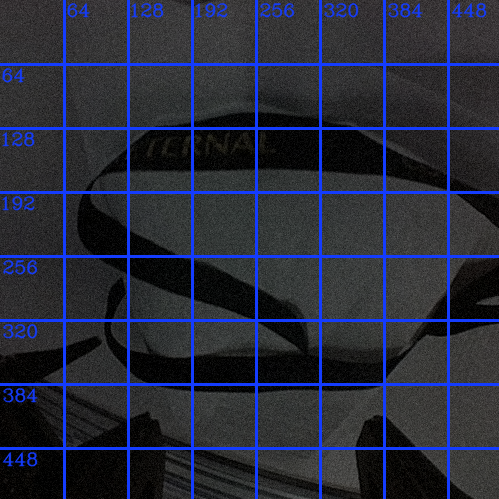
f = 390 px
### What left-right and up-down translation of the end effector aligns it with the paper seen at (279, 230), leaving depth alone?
Right 0.008 m and up 0.010 m

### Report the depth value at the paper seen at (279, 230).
0.186 m

